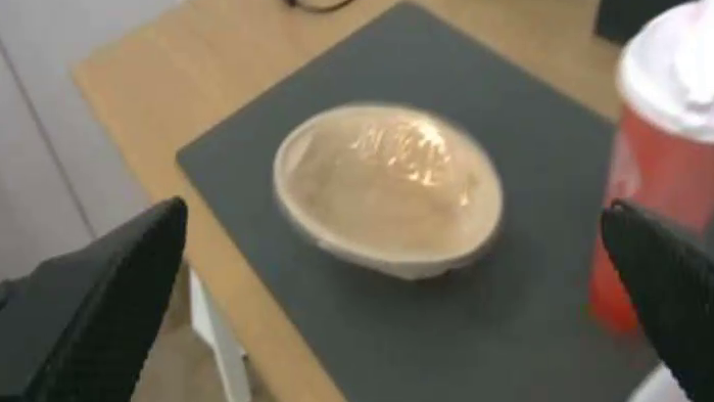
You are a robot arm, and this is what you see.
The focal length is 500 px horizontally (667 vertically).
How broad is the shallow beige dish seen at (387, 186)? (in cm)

Measured across, the shallow beige dish seen at (387, 186) comes to 21.6 centimetres.

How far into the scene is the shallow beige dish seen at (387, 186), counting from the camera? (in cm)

The z-distance from the camera to the shallow beige dish seen at (387, 186) is 50.2 centimetres.

